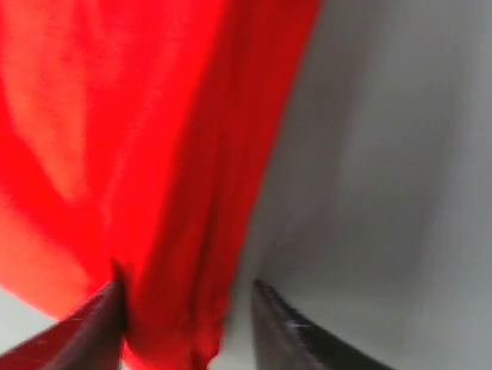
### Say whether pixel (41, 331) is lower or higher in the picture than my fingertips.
lower

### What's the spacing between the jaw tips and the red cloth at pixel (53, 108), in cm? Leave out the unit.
7.0

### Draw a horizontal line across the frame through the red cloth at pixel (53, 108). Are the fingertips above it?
no

